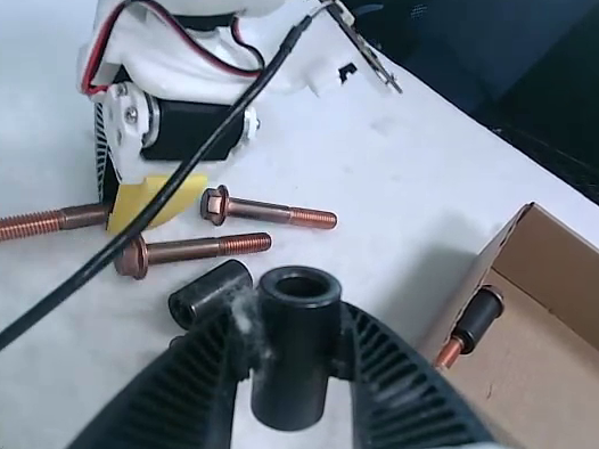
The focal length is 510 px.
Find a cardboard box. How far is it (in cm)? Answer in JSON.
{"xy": [585, 342], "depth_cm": 29.4}
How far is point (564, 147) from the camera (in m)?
0.58
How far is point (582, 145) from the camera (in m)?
0.57
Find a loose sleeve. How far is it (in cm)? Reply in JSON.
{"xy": [211, 294], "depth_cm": 20.9}
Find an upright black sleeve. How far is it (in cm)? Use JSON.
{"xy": [295, 359], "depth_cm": 11.5}
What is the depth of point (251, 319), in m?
0.12
